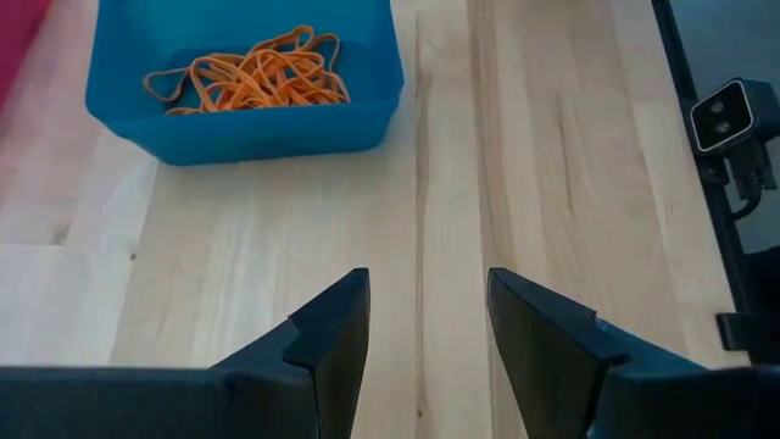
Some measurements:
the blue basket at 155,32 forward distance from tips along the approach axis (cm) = 22.8
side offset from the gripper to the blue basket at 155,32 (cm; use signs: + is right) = -19.0
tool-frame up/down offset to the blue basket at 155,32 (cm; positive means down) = -9.0
